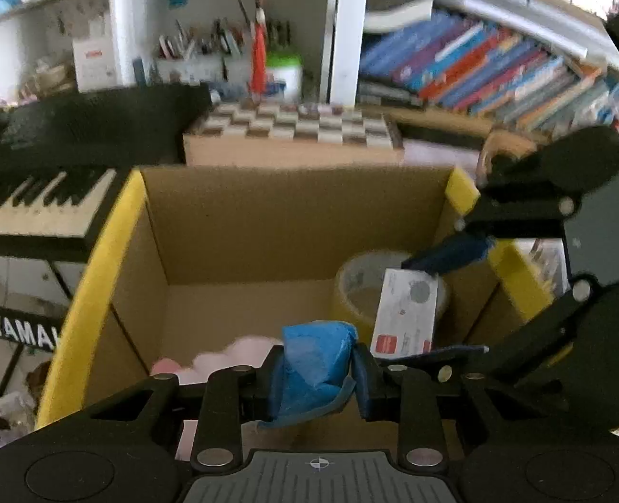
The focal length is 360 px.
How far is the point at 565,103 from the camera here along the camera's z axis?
0.547 metres

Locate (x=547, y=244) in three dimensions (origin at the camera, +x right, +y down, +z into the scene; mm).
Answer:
(237, -9, 302)

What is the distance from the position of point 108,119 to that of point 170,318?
390 mm

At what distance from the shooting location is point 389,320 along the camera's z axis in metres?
0.176

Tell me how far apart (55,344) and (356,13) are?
925mm

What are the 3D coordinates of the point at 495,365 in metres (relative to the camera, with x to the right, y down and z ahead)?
(0.063, 0.039, 0.106)

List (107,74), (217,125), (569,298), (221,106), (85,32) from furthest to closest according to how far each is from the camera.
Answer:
(85,32)
(107,74)
(221,106)
(217,125)
(569,298)

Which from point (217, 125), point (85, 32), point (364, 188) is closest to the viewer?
point (364, 188)

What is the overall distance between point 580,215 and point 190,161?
44.6 centimetres

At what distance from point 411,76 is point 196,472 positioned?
65.6cm

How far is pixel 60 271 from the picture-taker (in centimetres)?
90.9

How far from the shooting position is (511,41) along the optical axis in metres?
0.499

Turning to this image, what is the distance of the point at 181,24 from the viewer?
66.5cm

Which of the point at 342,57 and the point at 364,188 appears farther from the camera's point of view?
the point at 342,57

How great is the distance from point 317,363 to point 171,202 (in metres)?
0.172

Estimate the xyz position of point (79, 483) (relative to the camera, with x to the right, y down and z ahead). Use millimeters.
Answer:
(-42, 41, 44)

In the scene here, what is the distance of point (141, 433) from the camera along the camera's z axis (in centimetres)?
6.2

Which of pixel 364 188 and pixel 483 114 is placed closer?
pixel 364 188

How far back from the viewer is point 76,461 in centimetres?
4.9

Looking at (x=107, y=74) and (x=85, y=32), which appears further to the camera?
(x=85, y=32)

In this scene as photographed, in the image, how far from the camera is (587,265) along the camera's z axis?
95mm

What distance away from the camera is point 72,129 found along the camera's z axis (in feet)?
1.504

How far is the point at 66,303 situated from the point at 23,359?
317mm
